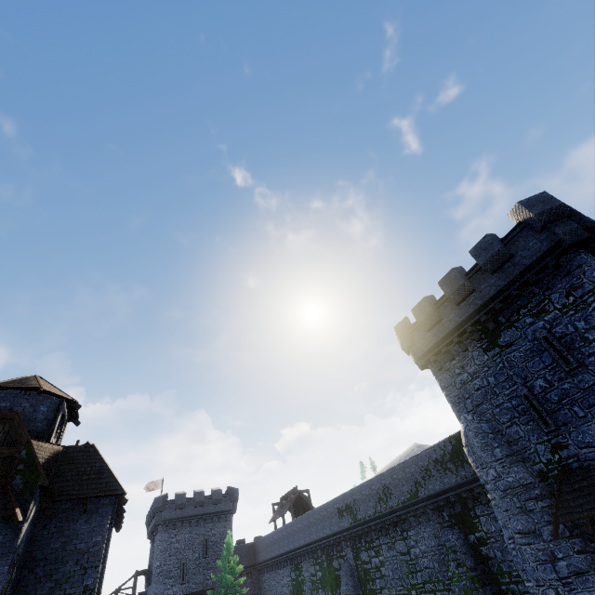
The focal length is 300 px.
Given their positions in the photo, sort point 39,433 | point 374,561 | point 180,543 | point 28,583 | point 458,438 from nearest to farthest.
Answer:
point 28,583, point 39,433, point 458,438, point 374,561, point 180,543

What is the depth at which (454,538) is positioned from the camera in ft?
60.4

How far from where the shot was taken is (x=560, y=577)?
37.1 ft

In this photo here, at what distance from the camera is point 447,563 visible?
18141mm

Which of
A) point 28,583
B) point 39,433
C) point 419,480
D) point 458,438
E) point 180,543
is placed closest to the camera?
point 28,583

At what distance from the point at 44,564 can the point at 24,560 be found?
80 centimetres

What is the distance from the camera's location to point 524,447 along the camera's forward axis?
13781mm

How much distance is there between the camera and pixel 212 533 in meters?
41.5

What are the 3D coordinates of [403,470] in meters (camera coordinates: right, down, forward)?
(8.10, 13.20, 22.64)

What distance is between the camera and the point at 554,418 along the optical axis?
1298 cm

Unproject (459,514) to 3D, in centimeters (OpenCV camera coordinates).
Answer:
(1033, 1382, 1894)

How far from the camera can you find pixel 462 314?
17.1 metres

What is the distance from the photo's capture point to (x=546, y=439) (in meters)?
13.1

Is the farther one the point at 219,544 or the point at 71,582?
the point at 219,544

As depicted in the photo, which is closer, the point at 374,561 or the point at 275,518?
the point at 374,561

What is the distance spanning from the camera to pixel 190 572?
37.9 metres

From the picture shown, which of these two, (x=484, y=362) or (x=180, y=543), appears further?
(x=180, y=543)

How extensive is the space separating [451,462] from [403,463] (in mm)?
4262

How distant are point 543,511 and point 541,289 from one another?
956 centimetres

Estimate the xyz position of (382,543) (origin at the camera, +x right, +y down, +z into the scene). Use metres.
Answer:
(6.85, 19.80, 23.95)

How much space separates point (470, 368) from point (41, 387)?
2455 centimetres

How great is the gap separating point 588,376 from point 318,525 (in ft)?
96.9

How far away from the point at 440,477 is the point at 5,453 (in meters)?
23.7
